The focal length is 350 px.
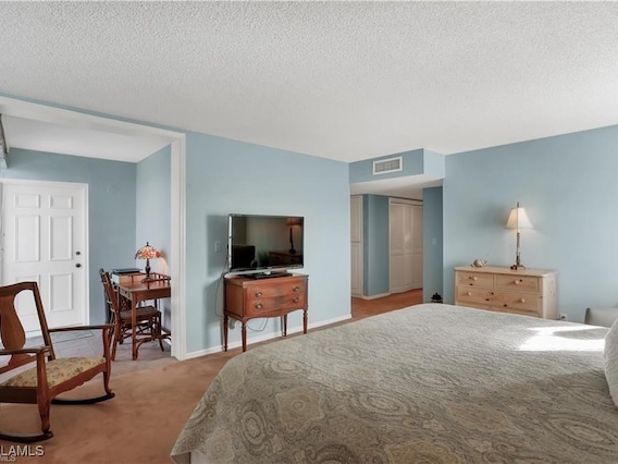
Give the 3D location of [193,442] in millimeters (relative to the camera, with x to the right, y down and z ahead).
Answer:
(-526, 958, 1616)

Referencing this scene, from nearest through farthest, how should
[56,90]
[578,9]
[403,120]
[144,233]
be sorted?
[578,9] < [56,90] < [403,120] < [144,233]

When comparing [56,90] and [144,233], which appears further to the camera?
[144,233]

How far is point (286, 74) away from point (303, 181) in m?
2.43

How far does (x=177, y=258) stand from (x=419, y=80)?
9.22ft

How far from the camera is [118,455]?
2060 mm

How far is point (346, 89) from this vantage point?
8.55 feet

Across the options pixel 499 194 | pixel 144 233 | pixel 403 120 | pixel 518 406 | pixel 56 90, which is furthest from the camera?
pixel 144 233

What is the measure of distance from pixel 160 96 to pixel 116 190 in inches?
124

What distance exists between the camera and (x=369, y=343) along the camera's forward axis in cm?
184

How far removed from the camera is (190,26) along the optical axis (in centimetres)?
183

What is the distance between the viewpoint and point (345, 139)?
4027 millimetres

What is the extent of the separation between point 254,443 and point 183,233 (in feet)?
8.94

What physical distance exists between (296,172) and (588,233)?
11.0 ft

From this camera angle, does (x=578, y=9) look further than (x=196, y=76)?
No

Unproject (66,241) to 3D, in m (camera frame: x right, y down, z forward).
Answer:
(-3.40, 0.13, 5.03)

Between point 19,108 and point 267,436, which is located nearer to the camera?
point 267,436

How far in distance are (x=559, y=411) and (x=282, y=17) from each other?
6.50 ft

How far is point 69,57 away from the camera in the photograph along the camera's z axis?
2170mm

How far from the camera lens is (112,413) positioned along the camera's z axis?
254cm

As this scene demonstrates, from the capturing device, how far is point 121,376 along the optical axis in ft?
10.6

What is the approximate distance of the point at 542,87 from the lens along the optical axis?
2.54 metres

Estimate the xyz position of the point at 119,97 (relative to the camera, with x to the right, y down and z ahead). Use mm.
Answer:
(-1488, -1055, 2801)
